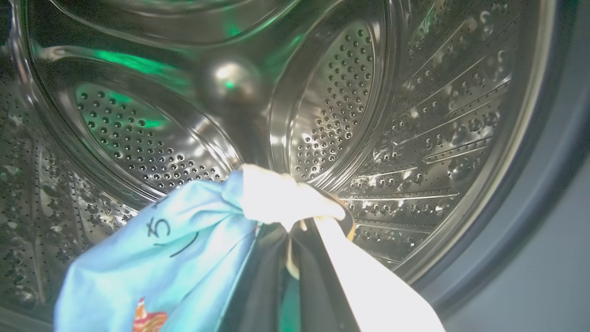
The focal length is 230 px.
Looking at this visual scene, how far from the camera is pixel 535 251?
0.096m

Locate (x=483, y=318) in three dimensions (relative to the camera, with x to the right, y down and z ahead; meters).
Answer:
(0.095, 0.079, 0.107)

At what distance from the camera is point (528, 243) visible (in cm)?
10.0

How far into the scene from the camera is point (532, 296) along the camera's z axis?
9.2cm

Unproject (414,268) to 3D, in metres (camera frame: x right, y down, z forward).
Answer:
(0.085, 0.076, 0.157)

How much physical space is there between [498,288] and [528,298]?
0.045 feet

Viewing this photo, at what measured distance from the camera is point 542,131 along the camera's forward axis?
9.7cm

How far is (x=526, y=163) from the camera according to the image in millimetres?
104

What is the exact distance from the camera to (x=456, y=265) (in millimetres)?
130

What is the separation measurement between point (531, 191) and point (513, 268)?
0.038 metres

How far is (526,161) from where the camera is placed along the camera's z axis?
10.4 centimetres

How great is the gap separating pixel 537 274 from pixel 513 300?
17mm

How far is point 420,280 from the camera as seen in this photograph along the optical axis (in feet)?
0.488

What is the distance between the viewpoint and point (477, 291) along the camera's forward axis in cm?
11.5

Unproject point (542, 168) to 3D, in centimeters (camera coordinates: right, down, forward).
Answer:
(11.2, 0.3, 9.6)
